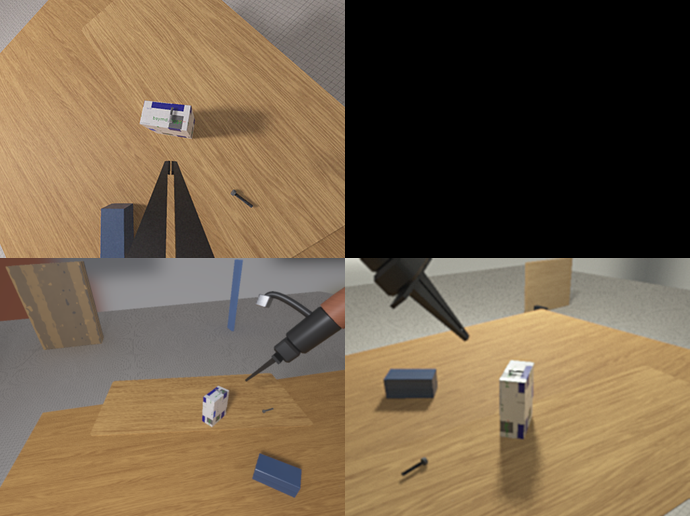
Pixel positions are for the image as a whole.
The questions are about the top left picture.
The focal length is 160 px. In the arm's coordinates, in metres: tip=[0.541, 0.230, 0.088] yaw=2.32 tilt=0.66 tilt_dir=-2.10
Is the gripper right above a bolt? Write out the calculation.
Bolt: pixel (170, 115)
Where the gripper would land, going straight down: (186, 161)
Offset right in the picture ≈ -0.012 m
Offset up in the picture ≈ 0.067 m
Picture right, in the arm's axes = (cos(yaw), sin(yaw)) = (cos(2.32), sin(2.32)) = (-0.681, 0.732)
Picture up, in the arm's axes = (-sin(yaw), cos(yaw)) = (-0.732, -0.681)
Move = offset right × picture right + offset up × picture up = -0.012 × (-0.681, 0.732) + 0.067 × (-0.732, -0.681) = (-0.041, -0.054) m
New position = tip + move = (0.541, 0.230) + (-0.041, -0.054) = (0.500, 0.176) m
Distance to move = √((-0.041)² + (-0.054)²) = 0.068 m
Lined up (within 0.02 m)? 0.068 ≥ 0.02, so no
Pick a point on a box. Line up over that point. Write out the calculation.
Box: pixel (161, 116)
Where the gripper would land, going straight down: (186, 161)
Offset right in the picture ≈ -0.028 m
Offset up in the picture ≈ 0.070 m
Picture right, in the arm's axes = (cos(yaw), sin(yaw)) = (cos(2.32), sin(2.32)) = (-0.681, 0.732)
Picture up, in the arm's axes = (-sin(yaw), cos(yaw)) = (-0.732, -0.681)
Move = offset right × picture right + offset up × picture up = -0.028 × (-0.681, 0.732) + 0.070 × (-0.732, -0.681) = (-0.032, -0.068) m
New position = tip + move = (0.541, 0.230) + (-0.032, -0.068) = (0.509, 0.162) m
Distance to move = √((-0.032)² + (-0.068)²) = 0.075 m
Lined up before moving (within 0.02 m)? 0.075 ≥ 0.02, so no
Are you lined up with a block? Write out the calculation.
Block: pixel (116, 232)
Where the gripper would land, going straight down: (186, 161)
Offset right in the picture ≈ -0.124 m
Offset up in the picture ≈ -0.132 m
Picture right, in the arm's axes = (cos(yaw), sin(yaw)) = (cos(2.32), sin(2.32)) = (-0.681, 0.732)
Picture up, in the arm's axes = (-sin(yaw), cos(yaw)) = (-0.732, -0.681)
Move = offset right × picture right + offset up × picture up = -0.124 × (-0.681, 0.732) + (-0.132) × (-0.732, -0.681) = (0.181, -0.001) m
New position = tip + move = (0.541, 0.230) + (0.181, -0.001) = (0.722, 0.229) m
Distance to move = √(0.181² + (-0.001)²) = 0.181 m
Lined up (within 0.02 m)? 0.181 ≥ 0.02, so no
